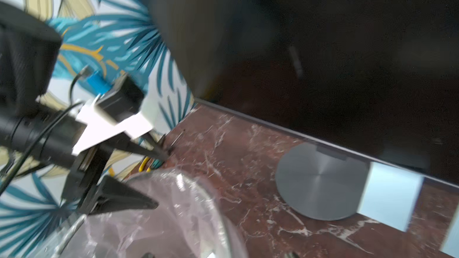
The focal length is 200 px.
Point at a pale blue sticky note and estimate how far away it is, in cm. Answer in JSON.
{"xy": [392, 187], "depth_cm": 26.3}
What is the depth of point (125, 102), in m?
0.169
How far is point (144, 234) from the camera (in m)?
0.319
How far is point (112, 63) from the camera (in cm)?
61.3
